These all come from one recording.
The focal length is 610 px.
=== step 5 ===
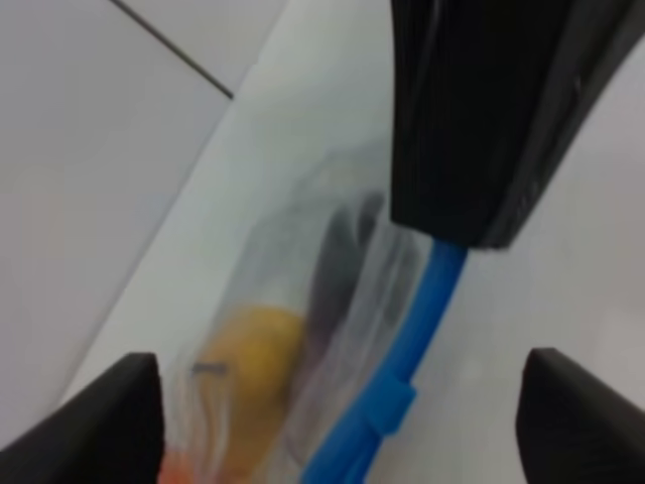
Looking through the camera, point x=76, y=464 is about 0.085 metres away.
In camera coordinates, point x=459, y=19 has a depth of 0.094 metres.
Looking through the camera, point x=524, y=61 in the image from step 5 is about 0.090 metres away.
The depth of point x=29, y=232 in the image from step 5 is 0.381 metres.
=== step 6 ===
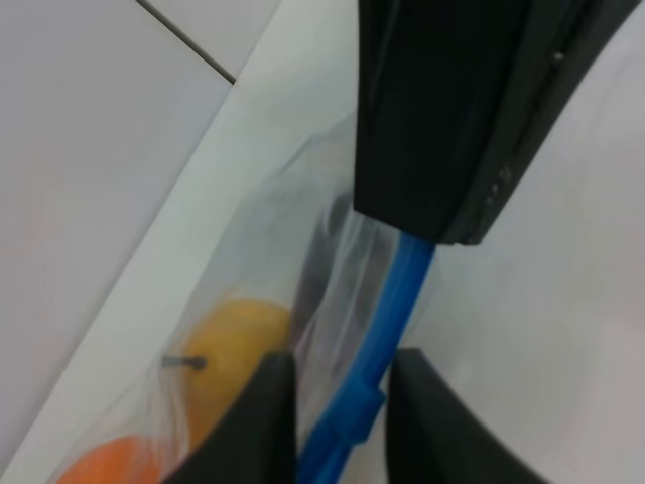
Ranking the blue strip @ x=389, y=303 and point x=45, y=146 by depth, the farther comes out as point x=45, y=146.
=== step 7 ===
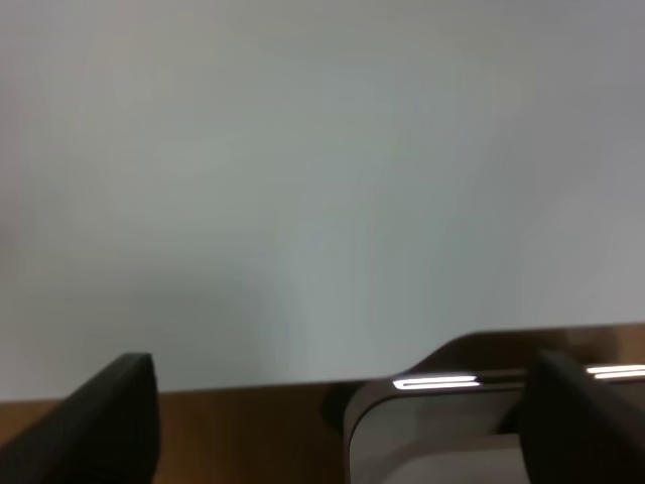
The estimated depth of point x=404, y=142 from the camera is 0.344 metres.
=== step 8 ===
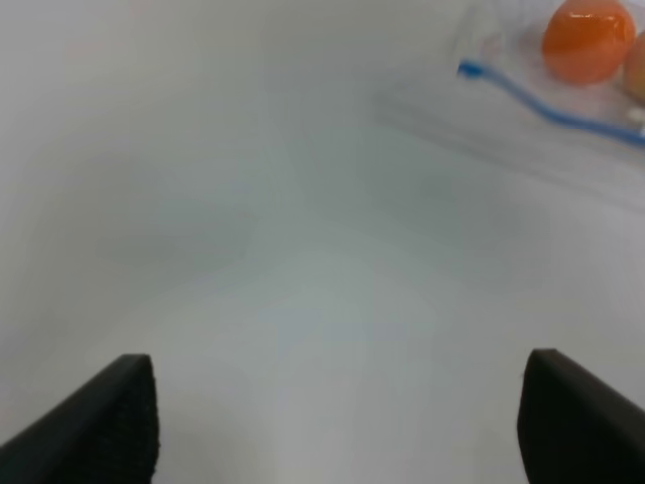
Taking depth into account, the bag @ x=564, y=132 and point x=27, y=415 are 0.419 metres apart.
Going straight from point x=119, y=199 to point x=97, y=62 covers 0.109 metres.
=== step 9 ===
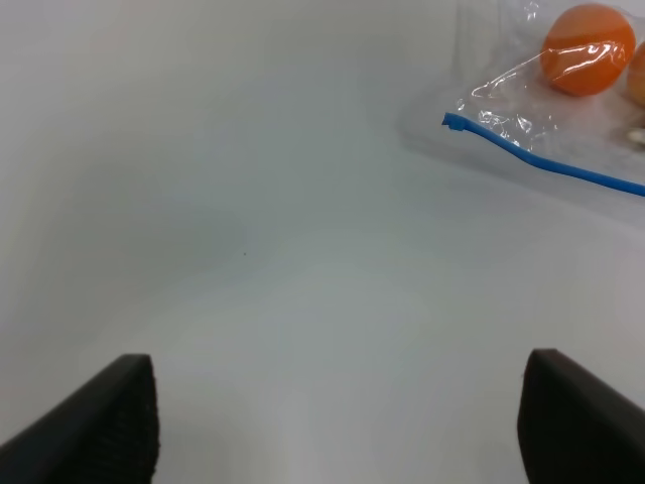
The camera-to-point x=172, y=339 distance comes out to 0.358 metres.
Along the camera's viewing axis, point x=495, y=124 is 0.419 metres out.
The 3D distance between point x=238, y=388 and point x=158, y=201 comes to 0.130 metres.
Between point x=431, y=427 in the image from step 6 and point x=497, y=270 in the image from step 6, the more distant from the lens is point x=497, y=270 in the image from step 6.
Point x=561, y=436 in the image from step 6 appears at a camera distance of 0.217 metres.
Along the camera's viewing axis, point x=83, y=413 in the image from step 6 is 0.408 metres out.
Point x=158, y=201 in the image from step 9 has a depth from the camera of 0.390 metres.
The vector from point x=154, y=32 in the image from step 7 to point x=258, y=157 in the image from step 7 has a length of 0.088 metres.
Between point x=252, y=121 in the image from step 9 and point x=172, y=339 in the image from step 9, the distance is 0.154 metres.
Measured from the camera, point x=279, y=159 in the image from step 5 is 0.397 metres away.
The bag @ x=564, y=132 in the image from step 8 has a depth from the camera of 0.482 metres.
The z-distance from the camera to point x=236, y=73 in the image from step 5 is 0.453 metres.
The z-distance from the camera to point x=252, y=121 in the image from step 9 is 0.412 metres.
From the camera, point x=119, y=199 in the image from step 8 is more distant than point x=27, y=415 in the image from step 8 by 0.060 metres.
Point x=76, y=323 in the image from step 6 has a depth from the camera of 0.419 metres.
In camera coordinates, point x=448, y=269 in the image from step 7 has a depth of 0.344 metres.
